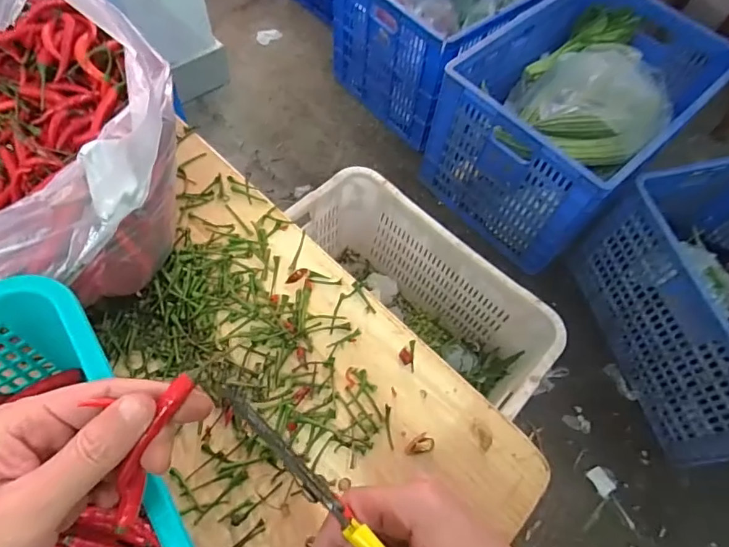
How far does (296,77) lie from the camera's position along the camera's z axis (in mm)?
1666

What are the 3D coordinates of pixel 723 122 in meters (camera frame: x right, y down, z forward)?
(1.223, -0.517, 1.655)

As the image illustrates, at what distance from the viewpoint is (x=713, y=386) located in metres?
1.008

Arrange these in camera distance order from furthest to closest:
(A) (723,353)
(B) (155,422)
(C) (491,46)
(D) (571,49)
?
(D) (571,49), (C) (491,46), (A) (723,353), (B) (155,422)

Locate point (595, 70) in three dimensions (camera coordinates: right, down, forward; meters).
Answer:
(0.605, -0.533, 1.261)

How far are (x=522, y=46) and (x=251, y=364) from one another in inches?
50.61

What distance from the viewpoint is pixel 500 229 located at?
4.421ft

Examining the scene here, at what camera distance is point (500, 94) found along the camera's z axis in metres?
1.456

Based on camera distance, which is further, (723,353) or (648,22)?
(648,22)

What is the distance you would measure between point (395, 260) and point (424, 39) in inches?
22.56

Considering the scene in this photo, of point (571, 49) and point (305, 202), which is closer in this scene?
point (305, 202)

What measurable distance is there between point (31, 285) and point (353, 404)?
255 millimetres

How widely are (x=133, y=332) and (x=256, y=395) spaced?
4.79 inches

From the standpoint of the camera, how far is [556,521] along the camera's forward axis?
1.068 metres

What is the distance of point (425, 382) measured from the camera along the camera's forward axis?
1.395 feet

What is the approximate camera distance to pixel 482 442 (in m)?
0.406

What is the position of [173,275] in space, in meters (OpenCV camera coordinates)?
(-0.174, 0.002, 0.435)

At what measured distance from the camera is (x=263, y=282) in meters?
0.455

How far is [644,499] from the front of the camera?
44.54 inches

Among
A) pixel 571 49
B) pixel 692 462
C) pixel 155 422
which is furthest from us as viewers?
pixel 571 49

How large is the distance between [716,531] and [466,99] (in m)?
1.124

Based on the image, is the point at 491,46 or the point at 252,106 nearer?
the point at 491,46

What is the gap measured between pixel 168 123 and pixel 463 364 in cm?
81.7
